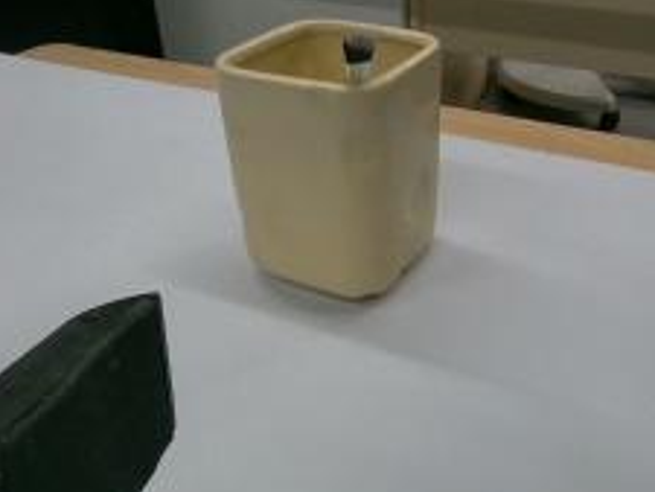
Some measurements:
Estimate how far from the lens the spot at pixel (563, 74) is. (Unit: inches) 75.7 inches
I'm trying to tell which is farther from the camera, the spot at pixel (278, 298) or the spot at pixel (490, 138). the spot at pixel (490, 138)
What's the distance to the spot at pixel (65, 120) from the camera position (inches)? 20.6 inches
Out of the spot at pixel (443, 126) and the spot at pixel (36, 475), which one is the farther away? the spot at pixel (443, 126)
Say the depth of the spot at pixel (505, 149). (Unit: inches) 16.9 inches
